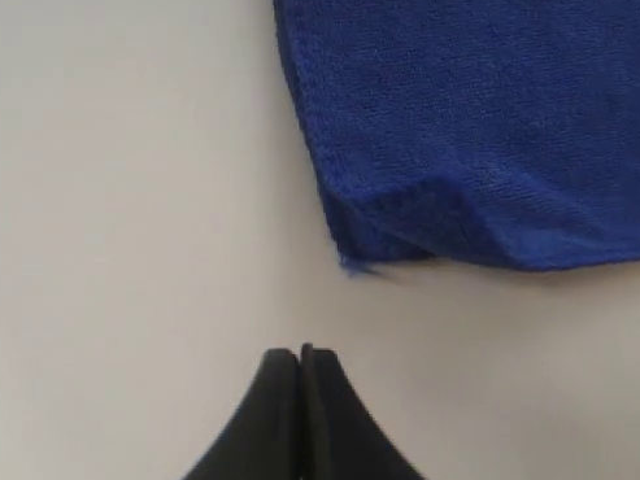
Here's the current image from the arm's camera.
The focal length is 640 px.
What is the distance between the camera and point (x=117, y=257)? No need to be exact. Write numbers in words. eighteen centimetres
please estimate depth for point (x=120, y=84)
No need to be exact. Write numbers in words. eighteen centimetres
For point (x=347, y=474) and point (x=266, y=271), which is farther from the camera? point (x=266, y=271)
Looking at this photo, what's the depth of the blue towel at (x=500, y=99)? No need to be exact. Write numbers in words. twenty centimetres
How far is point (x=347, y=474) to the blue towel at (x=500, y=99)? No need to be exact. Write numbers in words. fifteen centimetres
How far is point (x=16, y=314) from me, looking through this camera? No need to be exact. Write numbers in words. seventeen centimetres
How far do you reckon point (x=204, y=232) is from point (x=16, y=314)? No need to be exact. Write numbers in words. six centimetres
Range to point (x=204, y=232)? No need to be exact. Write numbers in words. nineteen centimetres
